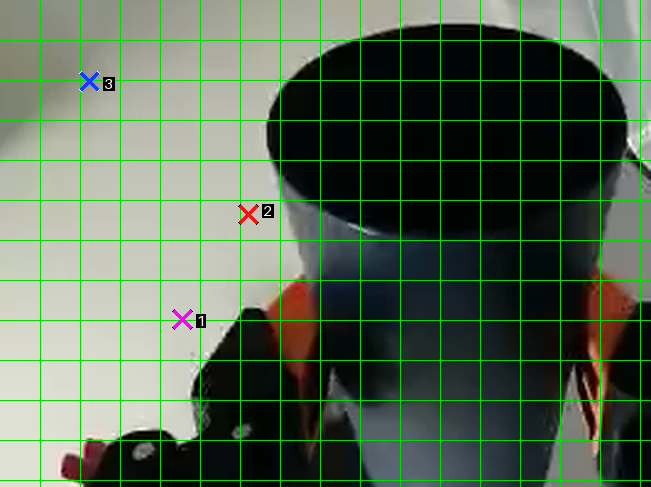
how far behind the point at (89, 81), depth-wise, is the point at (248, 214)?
4.5 inches.
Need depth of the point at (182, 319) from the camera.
26.3 inches.
